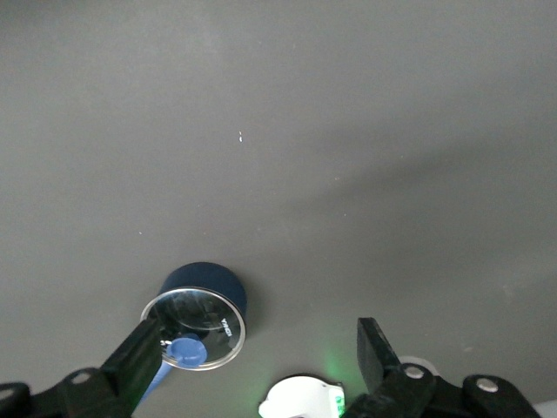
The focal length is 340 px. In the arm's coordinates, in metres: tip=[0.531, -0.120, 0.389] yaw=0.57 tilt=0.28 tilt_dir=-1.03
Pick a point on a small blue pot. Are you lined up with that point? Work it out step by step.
Small blue pot: at (204, 286)
Spot straight below the gripper: (276, 163)
Error right in the picture ≈ -0.116 m
Error up in the picture ≈ -0.179 m
Picture right, in the arm's axes = (cos(yaw), sin(yaw)) = (cos(0.57), sin(0.57)) = (0.842, 0.540)
Picture up, in the arm's axes = (-sin(yaw), cos(yaw)) = (-0.540, 0.842)
Move = error right × picture right + error up × picture up = -0.116 × (0.842, 0.540) + (-0.179) × (-0.540, 0.842) = (-0.001, -0.213) m
Goal = tip + move = (0.531, -0.120) + (-0.001, -0.213) = (0.530, -0.333) m
Length of the move = √((-0.001)² + (-0.213)²) = 0.213 m
Lined up (within 0.02 m)? 0.213 ≥ 0.02, so no
